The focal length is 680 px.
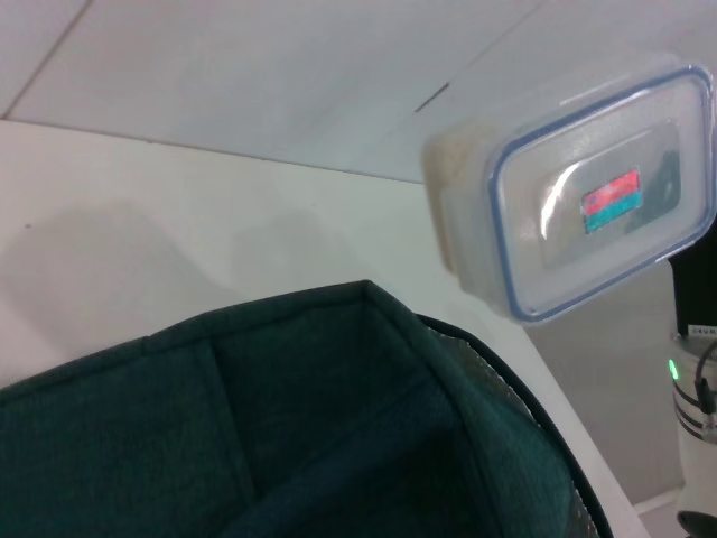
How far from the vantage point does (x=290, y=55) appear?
0.500m

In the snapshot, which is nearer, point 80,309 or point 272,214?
point 80,309

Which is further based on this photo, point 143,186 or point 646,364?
point 646,364

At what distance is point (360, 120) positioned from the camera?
643mm

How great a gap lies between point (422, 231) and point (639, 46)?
0.317 metres

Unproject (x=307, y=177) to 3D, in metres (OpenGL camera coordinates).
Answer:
(-0.044, 0.094, -0.677)

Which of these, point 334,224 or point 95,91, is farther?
point 334,224

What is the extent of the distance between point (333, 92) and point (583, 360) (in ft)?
3.623

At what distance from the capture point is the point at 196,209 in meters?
0.524

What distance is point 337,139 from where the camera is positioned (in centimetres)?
66.1

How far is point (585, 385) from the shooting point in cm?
149.4

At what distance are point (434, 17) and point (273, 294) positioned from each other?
0.251 meters

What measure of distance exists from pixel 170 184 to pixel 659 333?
1189 millimetres

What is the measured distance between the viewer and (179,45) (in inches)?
17.35

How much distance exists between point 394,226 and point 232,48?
34.7 cm

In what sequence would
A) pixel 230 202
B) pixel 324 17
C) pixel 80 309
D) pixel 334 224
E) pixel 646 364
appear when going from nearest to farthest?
pixel 80 309
pixel 324 17
pixel 230 202
pixel 334 224
pixel 646 364

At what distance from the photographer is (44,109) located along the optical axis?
43.9cm

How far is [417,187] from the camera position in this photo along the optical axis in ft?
2.880

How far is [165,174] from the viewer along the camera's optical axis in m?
0.518

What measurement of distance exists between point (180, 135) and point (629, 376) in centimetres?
120.5

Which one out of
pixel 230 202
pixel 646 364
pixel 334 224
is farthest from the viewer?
pixel 646 364

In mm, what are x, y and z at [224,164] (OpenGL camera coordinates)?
(-108, 92, -582)

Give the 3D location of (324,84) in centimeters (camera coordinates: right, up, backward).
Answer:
(-2.2, 15.3, -55.6)
